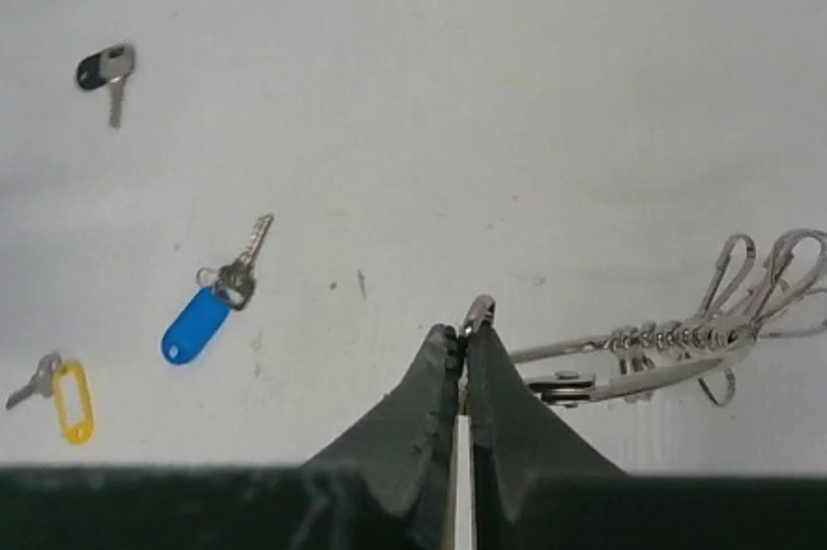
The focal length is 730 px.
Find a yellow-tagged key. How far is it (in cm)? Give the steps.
Position in the image: (68, 376)
Endpoints: (65, 363), (81, 444)
Apparent span = √((81 − 65)² + (444 − 363)²) = 83 px
Physical span ≈ 4.9 cm
Distance = focal length × physical span ÷ apparent span = 730 × 4.9 ÷ 83 = 43.1 cm
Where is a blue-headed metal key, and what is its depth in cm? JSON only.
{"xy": [227, 289], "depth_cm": 38.3}
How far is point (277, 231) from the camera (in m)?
0.377
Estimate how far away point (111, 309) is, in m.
0.420
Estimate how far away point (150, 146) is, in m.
0.428
